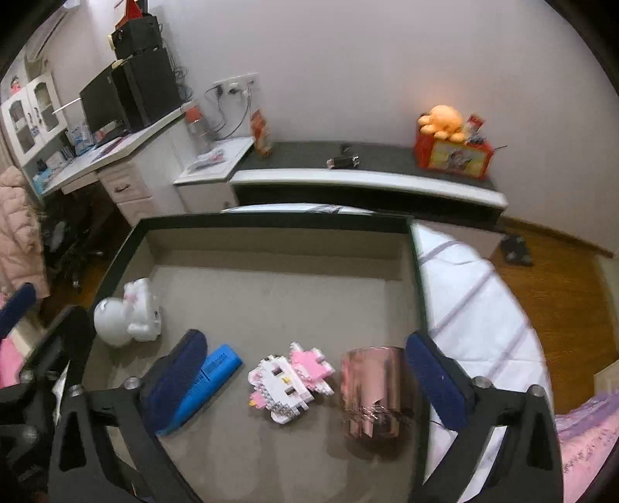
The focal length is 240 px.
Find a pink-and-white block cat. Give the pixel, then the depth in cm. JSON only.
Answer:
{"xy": [292, 383], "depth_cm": 13.8}

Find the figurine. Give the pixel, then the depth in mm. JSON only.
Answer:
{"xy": [128, 315], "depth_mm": 162}

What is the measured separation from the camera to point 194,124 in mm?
938

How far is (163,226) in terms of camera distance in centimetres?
22.8

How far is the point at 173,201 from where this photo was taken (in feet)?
3.213

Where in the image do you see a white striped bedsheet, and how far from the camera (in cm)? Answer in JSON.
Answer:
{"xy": [476, 310], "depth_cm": 17.6}

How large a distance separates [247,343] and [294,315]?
4.6 centimetres

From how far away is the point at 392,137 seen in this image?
982mm

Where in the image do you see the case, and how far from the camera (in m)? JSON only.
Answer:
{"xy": [205, 383], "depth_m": 0.153}

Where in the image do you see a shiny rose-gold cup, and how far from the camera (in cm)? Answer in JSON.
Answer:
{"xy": [373, 393], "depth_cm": 11.6}

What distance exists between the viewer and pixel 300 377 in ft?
0.465

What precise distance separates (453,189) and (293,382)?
943mm

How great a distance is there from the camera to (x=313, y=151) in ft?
3.285

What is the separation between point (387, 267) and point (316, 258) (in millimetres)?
68

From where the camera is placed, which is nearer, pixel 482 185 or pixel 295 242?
pixel 295 242

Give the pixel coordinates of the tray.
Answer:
[128,236]

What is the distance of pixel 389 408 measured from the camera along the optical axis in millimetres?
108

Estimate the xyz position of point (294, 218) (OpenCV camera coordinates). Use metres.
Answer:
(-0.008, -0.040, 0.201)

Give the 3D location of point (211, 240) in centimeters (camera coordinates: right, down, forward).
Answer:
(-9.7, -2.6, 23.4)

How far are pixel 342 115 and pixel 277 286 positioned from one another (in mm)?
1043

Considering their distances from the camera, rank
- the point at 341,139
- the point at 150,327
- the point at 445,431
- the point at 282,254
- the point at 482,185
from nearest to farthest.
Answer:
the point at 445,431 → the point at 150,327 → the point at 282,254 → the point at 482,185 → the point at 341,139

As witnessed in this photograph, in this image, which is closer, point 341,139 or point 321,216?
point 321,216

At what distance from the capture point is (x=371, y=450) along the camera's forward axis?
125 mm
